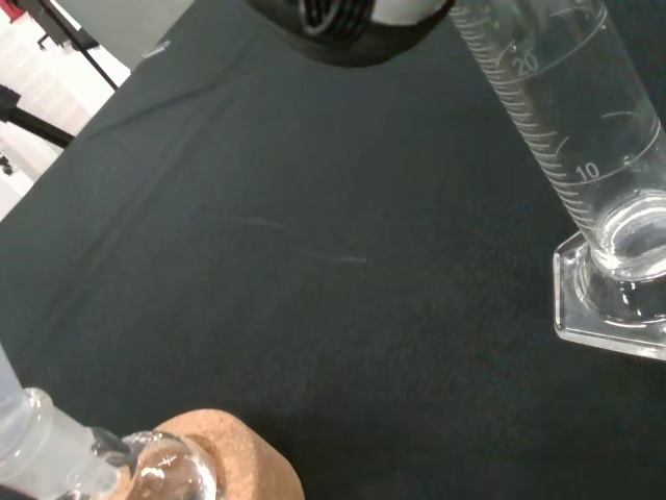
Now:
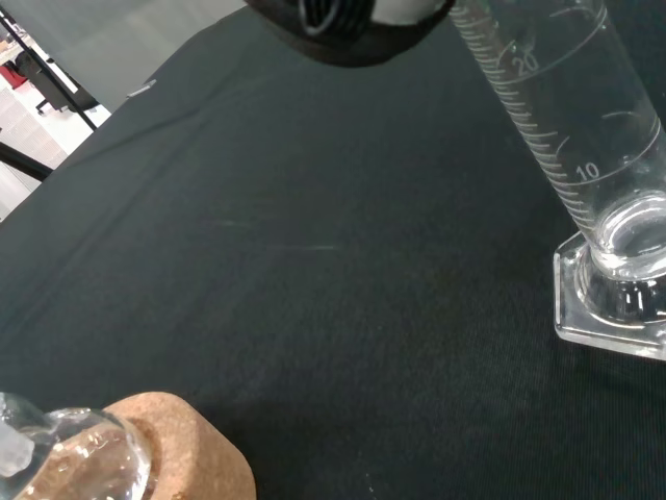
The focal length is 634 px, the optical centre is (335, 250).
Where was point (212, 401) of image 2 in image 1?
[258, 408]
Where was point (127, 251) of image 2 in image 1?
[160, 242]
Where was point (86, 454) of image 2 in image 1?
[162, 476]
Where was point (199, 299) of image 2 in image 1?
[236, 302]
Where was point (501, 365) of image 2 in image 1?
[522, 397]
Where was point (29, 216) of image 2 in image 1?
[54, 191]
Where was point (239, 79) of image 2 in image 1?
[256, 55]
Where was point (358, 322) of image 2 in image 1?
[390, 341]
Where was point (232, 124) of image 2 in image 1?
[252, 108]
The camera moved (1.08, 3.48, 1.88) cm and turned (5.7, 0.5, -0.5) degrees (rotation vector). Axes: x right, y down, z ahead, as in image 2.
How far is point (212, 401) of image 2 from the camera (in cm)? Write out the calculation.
Match in image 1: (258, 408)
Lens distortion: small
Without the rotation = (258, 408) rotated by (-5.7, -0.5, 0.5) degrees = (248, 476)
Shift in y = 476 - 401 = 75 px
Pixels from centre = 476 - 250 = 226 px
Depth = (focal length * move down - pixels from centre * move ahead) / shift = (634 * 3.48 - 226 * 1.88) / 75 = (2206.32 - 424.88) / 75 = 1781.44 / 75 = 23.8 cm
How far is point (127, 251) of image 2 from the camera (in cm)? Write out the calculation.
Match in image 1: (160, 242)
Lens distortion: small
Without the rotation = (160, 242) rotated by (-5.7, -0.5, 0.5) degrees = (153, 304)
Shift in y = 304 - 251 = 53 px
Pixels from centre = 304 - 250 = 54 px
Depth = (focal length * move down - pixels from centre * move ahead) / shift = (634 * 3.48 - 54 * 1.88) / 53 = (2206.32 - 101.52) / 53 = 2104.8 / 53 = 39.7 cm
